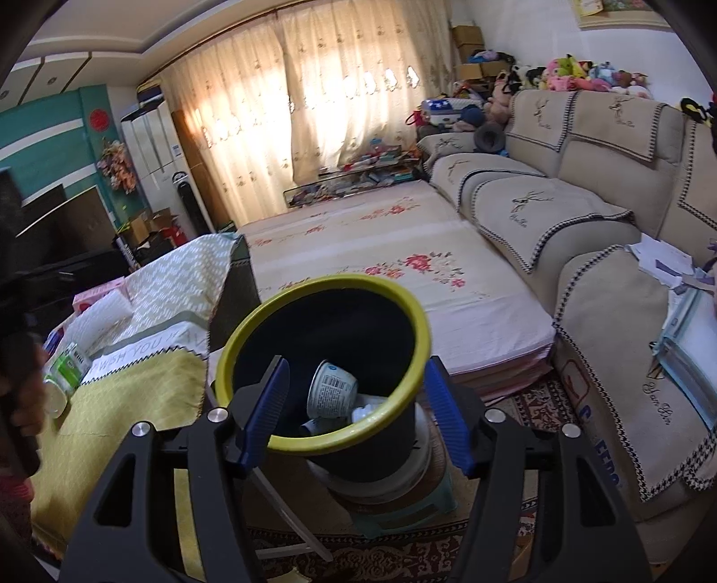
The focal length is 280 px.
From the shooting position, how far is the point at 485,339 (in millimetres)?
784

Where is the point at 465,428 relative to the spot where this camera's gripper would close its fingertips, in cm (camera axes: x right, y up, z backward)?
(3.1, -0.3, 6.1)

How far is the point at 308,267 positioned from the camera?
4.723ft

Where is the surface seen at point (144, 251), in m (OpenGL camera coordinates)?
(-1.672, 0.335, -1.681)

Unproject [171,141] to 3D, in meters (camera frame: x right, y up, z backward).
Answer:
(-1.758, 1.448, -1.882)

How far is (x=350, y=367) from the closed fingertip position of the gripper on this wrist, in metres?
0.28

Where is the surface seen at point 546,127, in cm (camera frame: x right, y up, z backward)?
(111.8, 97.4, -110.1)

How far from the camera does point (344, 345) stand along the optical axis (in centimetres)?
38.5

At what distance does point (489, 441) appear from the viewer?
0.06m

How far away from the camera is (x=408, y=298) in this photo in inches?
11.39

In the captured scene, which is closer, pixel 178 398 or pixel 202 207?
pixel 178 398

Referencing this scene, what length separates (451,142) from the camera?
168.6 centimetres

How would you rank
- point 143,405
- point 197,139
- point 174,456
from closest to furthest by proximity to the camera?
point 174,456, point 143,405, point 197,139

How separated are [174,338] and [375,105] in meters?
2.74

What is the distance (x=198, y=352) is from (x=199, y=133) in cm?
299.6

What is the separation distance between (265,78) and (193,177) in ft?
4.01

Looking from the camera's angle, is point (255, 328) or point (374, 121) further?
point (374, 121)

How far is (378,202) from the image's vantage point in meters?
2.00

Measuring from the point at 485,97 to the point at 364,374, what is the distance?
8.187 feet

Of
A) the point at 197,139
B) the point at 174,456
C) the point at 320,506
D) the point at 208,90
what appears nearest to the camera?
the point at 174,456

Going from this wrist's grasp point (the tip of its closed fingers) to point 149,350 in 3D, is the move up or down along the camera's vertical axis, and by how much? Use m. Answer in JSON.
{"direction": "down", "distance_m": 0.031}

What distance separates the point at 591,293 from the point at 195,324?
800mm

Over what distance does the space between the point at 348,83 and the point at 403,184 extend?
118.7cm

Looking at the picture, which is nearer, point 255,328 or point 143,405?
point 143,405

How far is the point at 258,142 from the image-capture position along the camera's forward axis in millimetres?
2356

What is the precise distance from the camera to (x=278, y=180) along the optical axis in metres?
2.60

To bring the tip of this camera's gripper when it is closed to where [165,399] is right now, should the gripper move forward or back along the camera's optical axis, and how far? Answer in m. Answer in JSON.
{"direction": "forward", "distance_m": 0.062}
